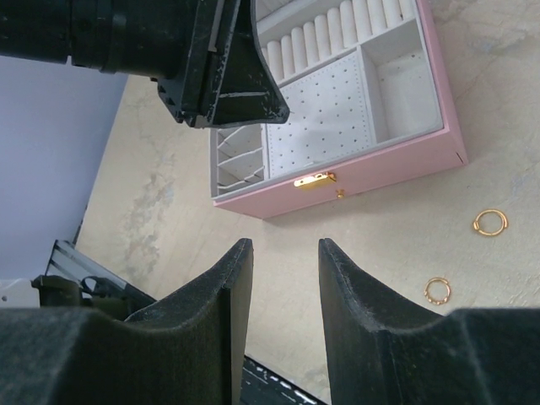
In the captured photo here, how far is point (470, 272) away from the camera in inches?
11.30

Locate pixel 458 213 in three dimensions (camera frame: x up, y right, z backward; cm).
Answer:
(-0.9, 16.0, -30.2)

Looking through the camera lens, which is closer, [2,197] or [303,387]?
[303,387]

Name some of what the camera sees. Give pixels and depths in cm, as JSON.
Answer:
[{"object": "gold clasp", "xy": [314, 179], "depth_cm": 30.9}, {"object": "pink box", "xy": [396, 173], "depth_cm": 31.5}]

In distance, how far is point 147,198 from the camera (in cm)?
58.7

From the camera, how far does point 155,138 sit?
610 millimetres

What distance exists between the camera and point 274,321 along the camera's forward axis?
392mm

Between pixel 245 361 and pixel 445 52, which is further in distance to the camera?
pixel 245 361

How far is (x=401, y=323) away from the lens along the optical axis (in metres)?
0.065

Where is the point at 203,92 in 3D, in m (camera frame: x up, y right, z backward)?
(0.069, -0.041, -0.233)

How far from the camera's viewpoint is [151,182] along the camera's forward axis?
23.22 inches

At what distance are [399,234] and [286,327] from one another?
0.153 metres

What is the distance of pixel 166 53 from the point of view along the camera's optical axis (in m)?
0.210

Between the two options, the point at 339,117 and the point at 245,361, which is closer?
the point at 339,117

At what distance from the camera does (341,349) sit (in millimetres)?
80

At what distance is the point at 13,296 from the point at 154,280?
0.173m

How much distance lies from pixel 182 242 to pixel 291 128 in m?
0.255

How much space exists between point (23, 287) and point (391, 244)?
0.397 meters
